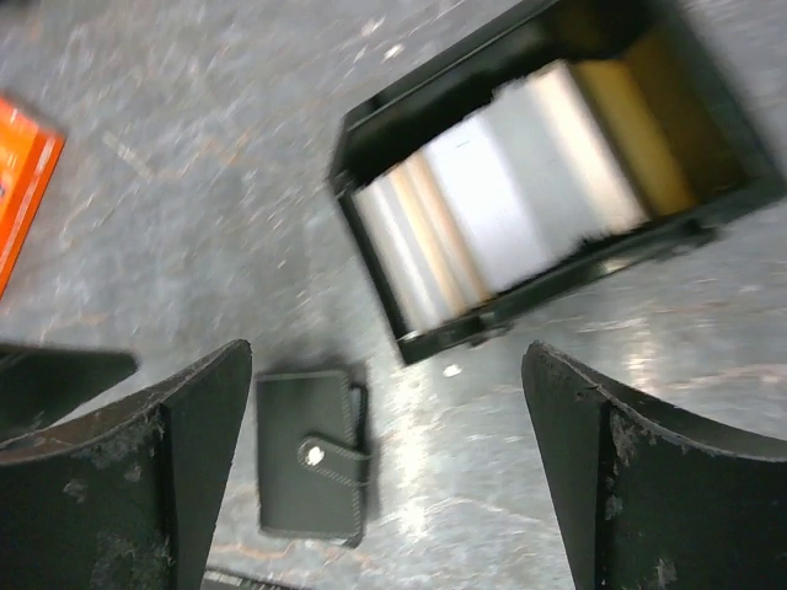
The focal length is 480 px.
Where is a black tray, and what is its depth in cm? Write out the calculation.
Position in the image: (531, 36)
Edges: (354, 237), (722, 74)
Span in the image = sqrt((722 - 354)**2 + (237 - 74)**2) = 402 px
Actual span ~ 17.5 cm
Depth = focal length * actual span / span in the image = 480 * 17.5 / 402 = 20.9 cm
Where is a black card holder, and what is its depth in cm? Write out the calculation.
Position in the image: (312, 454)
Edges: (312, 372), (314, 538)
Span in the image = sqrt((314 - 312)**2 + (538 - 372)**2) = 166 px
Actual span ~ 10.3 cm
Depth = focal length * actual span / span in the image = 480 * 10.3 / 166 = 29.8 cm
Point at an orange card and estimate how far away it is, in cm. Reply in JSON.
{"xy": [31, 146], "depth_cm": 39.5}
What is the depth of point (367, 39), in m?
0.313
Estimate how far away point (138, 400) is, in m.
0.100
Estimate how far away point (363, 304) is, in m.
0.310
